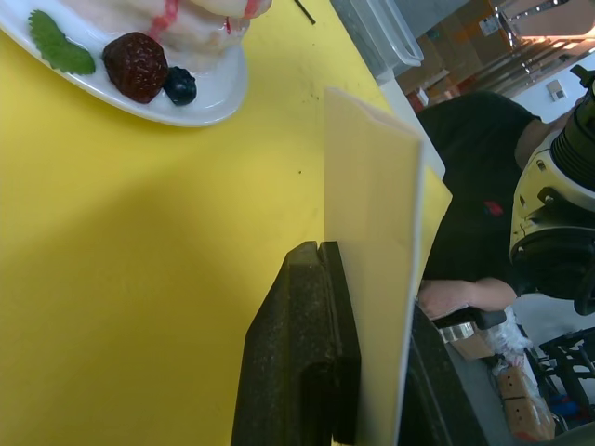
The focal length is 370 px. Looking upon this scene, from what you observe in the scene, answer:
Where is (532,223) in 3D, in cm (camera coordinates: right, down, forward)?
(13.2, -0.1, 20.4)

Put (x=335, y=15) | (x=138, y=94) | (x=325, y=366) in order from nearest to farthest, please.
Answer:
(x=325, y=366) → (x=138, y=94) → (x=335, y=15)

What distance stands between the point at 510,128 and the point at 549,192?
0.72 m

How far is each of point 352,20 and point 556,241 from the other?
1.117ft

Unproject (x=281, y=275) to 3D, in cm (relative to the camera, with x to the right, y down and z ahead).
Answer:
(-0.3, 1.0, 7.3)

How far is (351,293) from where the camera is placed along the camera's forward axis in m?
0.06

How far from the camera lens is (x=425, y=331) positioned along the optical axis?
6.3 cm

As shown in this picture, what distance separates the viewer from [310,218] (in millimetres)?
179

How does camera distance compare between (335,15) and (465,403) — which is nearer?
(465,403)

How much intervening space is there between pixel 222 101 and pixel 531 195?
0.18m

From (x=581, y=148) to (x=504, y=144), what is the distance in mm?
715

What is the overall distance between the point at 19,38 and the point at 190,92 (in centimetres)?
4.8

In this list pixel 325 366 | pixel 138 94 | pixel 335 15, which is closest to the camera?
pixel 325 366

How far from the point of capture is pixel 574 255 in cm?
18.5

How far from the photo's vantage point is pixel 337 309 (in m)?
0.06

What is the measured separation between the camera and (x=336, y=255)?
73 millimetres

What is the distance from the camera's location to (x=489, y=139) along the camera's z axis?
82.1 centimetres

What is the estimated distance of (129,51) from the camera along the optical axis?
108 millimetres

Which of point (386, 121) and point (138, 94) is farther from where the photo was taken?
point (138, 94)

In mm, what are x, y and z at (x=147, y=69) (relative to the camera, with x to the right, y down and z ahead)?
(-45, -47, 111)

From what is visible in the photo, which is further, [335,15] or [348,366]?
[335,15]

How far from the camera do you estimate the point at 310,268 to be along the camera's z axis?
0.228 feet

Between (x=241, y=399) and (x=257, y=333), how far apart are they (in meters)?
0.01
